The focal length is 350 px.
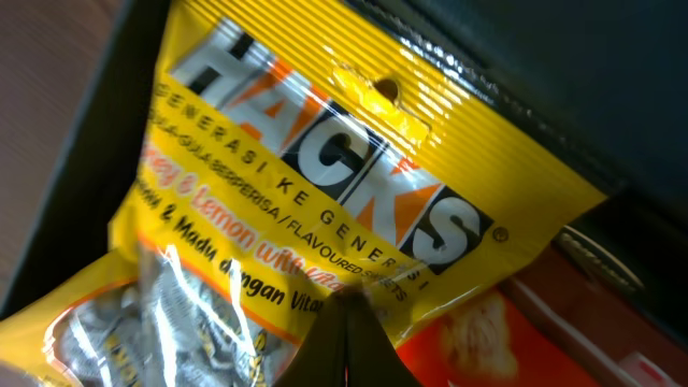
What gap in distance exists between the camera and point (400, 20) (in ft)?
0.244

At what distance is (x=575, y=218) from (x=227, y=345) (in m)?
0.087

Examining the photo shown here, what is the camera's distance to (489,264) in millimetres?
79

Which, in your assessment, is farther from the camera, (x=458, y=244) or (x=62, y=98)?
(x=62, y=98)

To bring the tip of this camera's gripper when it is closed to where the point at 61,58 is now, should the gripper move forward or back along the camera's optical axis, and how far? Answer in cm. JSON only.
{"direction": "forward", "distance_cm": 8.8}

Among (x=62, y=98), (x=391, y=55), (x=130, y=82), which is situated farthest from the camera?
(x=62, y=98)

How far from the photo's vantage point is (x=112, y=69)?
0.298 ft

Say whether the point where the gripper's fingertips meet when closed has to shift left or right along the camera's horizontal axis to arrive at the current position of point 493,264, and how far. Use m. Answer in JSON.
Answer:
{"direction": "right", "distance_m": 0.035}

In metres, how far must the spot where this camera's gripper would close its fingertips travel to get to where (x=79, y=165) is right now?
0.089

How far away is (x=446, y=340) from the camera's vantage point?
0.273 feet

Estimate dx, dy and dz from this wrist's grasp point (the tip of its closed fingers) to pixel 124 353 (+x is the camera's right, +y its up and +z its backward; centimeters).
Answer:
(-6.4, -1.3, -0.7)

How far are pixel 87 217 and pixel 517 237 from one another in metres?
0.133

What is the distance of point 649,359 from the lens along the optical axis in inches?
3.01

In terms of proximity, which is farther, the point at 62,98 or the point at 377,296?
the point at 62,98

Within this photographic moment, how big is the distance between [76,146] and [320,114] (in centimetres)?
7.3

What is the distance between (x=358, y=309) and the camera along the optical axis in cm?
8.1

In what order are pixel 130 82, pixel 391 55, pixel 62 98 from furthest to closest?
pixel 62 98
pixel 130 82
pixel 391 55

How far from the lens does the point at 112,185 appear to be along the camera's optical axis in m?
0.118

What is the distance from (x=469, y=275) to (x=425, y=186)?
0.076 ft

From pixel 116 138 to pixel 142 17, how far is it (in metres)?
0.038

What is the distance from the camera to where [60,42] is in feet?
0.590

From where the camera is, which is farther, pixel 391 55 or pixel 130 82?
pixel 130 82

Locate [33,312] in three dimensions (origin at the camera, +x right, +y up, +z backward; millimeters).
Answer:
(-91, -36, -103)

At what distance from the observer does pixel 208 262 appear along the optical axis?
87 mm

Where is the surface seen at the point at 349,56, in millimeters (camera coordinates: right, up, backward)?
(2, 30, -77)

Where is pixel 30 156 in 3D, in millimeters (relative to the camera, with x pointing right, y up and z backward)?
(-184, 21, -205)
